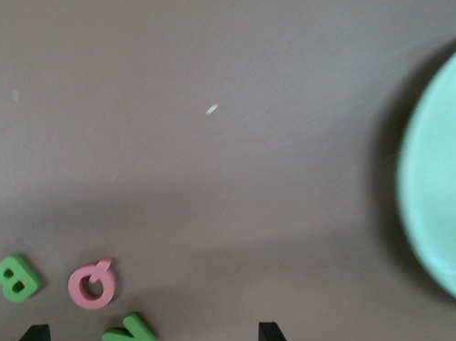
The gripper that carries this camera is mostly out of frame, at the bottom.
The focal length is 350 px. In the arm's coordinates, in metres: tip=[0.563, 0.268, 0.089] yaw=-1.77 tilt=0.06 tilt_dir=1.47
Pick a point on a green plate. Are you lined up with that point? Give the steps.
Green plate: at (433, 152)
Spot straight below the gripper: (168, 270)
Error right in the picture ≈ 0.175 m
Error up in the picture ≈ 0.081 m
Picture right, in the arm's axes = (cos(yaw), sin(yaw)) = (cos(-1.77), sin(-1.77)) = (-0.198, -0.980)
Picture up, in the arm's axes = (-sin(yaw), cos(yaw)) = (0.980, -0.198)
Move = error right · picture right + error up · picture up = 0.175 · (-0.198, -0.980) + 0.081 · (0.980, -0.198) = (0.045, -0.188) m
New position = tip + move = (0.563, 0.268) + (0.045, -0.188) = (0.608, 0.080) m
Length of the move = √(0.045² + (-0.188)²) = 0.193 m
Lined up (within 0.02 m)? 0.193 ≥ 0.02, so no
